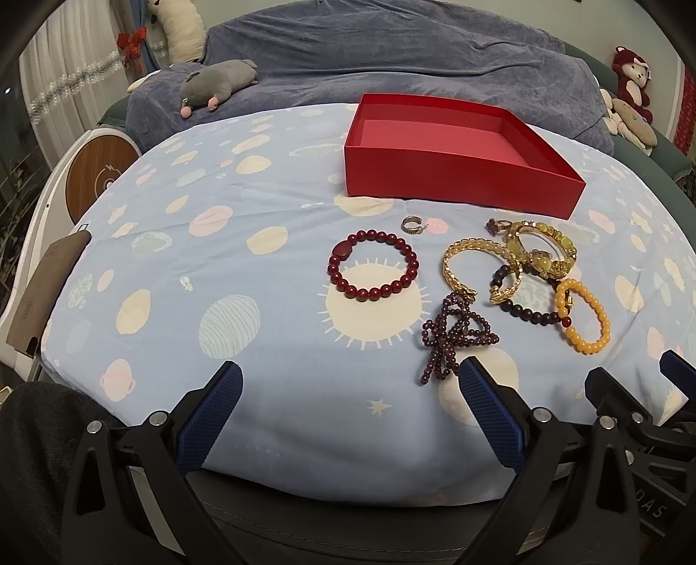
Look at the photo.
**Nearer to camera: the spot at pixel (529, 202), or the spot at pixel (463, 494)? Use a full sentence.**
Of the spot at pixel (529, 202) and the spot at pixel (463, 494), the camera is closer to the spot at pixel (463, 494).

**What is the distance between the spot at pixel (529, 202) and the spot at pixel (411, 182), measured point to point? Use a full sentence.**
The actual distance between the spot at pixel (529, 202) and the spot at pixel (411, 182) is close to 12.1cm.

**Compute the depth of the spot at pixel (493, 423) in camera coordinates. Tell me briefly.**
The spot at pixel (493, 423) is at a depth of 7.6cm.

**Distance of the spot at pixel (293, 191) from the lens? Tell me briefly.**
The depth at the spot at pixel (293, 191) is 25.3cm.

